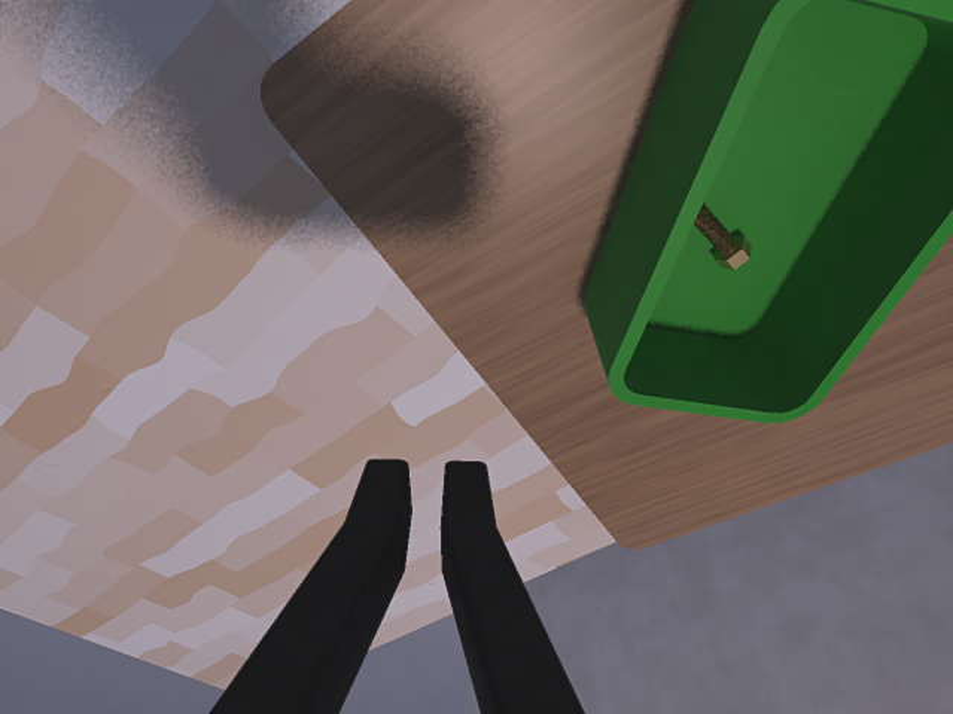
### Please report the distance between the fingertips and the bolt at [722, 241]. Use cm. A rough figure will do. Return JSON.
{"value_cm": 17}

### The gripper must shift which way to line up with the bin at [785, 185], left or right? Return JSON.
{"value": "right"}

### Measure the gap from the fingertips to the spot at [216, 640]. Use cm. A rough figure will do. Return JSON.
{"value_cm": 43}

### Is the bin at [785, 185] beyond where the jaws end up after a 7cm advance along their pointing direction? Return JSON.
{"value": true}

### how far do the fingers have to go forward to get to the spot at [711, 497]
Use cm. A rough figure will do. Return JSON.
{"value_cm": 14}

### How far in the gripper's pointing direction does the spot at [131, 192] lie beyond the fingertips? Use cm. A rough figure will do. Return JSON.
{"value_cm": 13}

